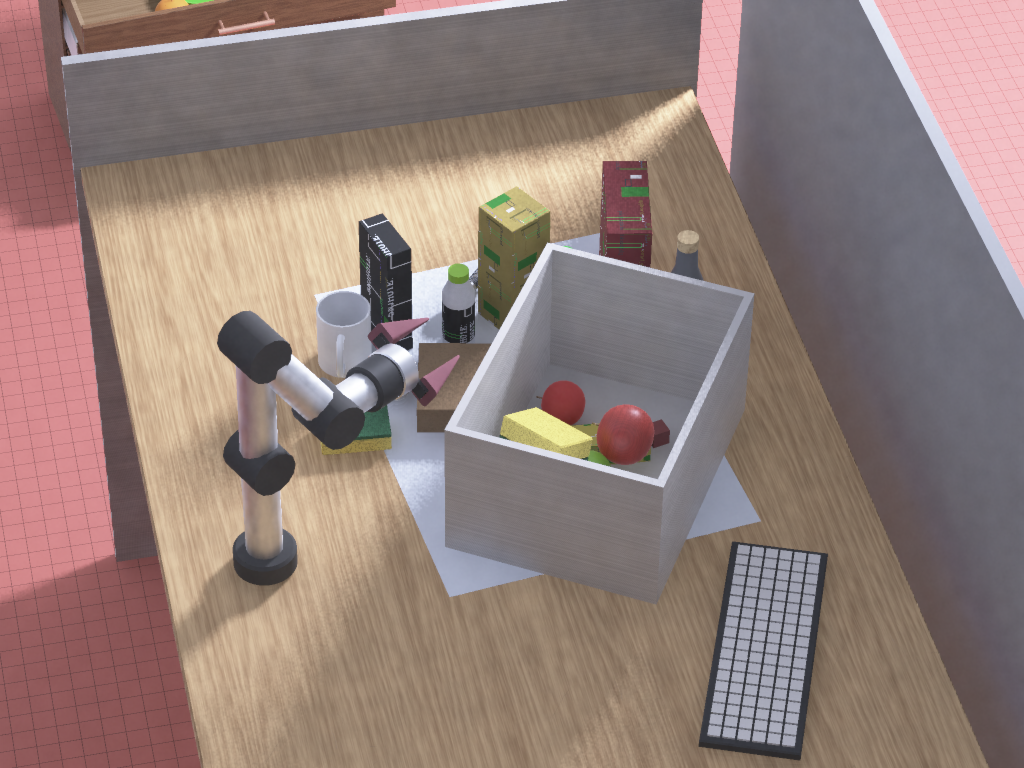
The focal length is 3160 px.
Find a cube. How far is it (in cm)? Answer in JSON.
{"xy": [660, 434], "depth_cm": 438.7}
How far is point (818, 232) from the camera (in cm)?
470.3
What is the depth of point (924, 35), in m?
6.557
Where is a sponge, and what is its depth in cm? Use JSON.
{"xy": [545, 433], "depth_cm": 416.0}
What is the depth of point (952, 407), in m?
4.189
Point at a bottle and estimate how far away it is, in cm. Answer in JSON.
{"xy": [458, 306], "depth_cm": 448.4}
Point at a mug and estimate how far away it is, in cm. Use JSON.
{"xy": [342, 332], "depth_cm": 444.2}
